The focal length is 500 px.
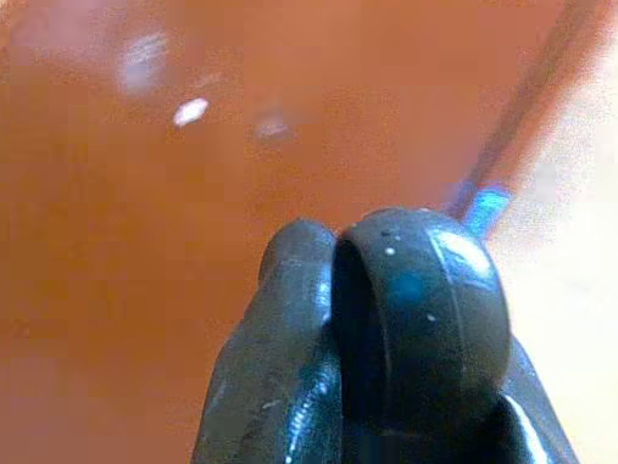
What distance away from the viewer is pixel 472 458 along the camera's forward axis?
0.060 meters

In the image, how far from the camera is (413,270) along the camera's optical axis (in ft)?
0.189

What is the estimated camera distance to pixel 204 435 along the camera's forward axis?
0.194ft

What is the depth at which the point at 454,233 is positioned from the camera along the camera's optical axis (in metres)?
0.063

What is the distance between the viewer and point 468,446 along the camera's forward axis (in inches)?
2.35

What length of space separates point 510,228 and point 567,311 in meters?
0.108

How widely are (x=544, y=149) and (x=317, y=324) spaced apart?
0.596 m

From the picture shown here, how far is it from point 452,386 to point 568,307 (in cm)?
53.4

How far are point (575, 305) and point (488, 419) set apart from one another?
53.5cm

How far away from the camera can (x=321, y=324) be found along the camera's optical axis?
6.4cm

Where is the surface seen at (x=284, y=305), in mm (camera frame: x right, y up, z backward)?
(-3, -10, -67)

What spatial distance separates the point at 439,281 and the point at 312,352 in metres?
0.017

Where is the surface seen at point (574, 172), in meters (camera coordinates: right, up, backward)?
(0.308, 0.069, -0.562)

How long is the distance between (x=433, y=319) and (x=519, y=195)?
567 mm

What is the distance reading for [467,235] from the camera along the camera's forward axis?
65 mm

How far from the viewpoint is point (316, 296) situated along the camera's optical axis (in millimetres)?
67

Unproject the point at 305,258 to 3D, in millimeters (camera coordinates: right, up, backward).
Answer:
(0, -4, -75)

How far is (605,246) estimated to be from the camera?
532 mm
